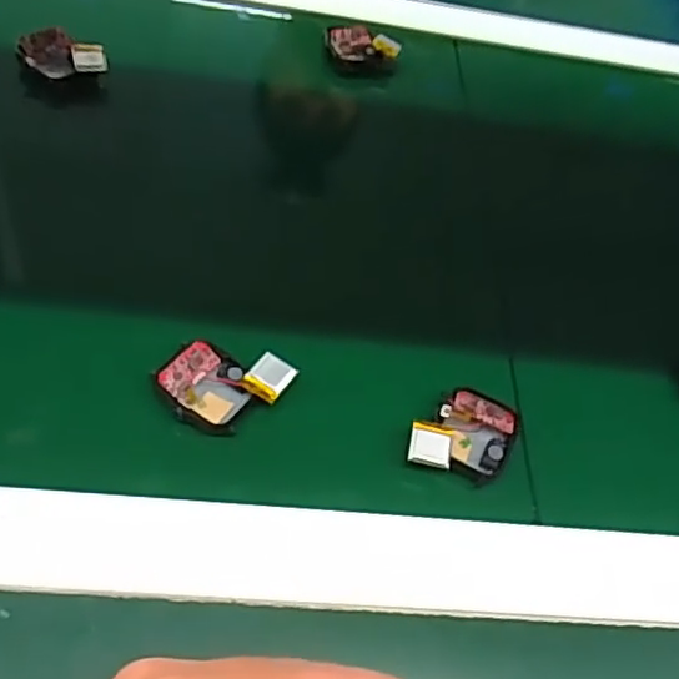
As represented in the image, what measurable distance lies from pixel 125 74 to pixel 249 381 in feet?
2.059

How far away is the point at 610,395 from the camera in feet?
1.316

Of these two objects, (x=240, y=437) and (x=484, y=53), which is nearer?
(x=240, y=437)

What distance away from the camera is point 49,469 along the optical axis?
1.029 ft

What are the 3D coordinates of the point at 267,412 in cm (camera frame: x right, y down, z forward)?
(-3.3, 3.4, 34.4)

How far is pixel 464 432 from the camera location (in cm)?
36.0

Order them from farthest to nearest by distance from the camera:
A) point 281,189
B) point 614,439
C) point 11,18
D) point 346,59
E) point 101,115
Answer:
1. point 281,189
2. point 101,115
3. point 11,18
4. point 346,59
5. point 614,439

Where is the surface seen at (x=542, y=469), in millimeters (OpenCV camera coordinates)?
(98, 63, 359)

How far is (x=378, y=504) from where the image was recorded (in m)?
0.341

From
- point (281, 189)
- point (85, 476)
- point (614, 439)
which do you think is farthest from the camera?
point (281, 189)

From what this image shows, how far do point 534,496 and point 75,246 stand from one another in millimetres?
680

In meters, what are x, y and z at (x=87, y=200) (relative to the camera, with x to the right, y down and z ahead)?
(-0.291, -0.161, 0.859)

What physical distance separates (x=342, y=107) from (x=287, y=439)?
905mm

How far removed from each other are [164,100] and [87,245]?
0.194 m

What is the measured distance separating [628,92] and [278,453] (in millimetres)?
413

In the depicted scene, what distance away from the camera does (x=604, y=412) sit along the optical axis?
394 millimetres

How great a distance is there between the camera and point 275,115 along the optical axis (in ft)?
3.805

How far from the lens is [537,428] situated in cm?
37.5

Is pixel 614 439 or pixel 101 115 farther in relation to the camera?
pixel 101 115

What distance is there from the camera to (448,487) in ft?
1.136

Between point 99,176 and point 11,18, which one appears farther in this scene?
point 99,176

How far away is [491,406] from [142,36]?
66.8 centimetres

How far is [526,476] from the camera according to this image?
35.6 cm
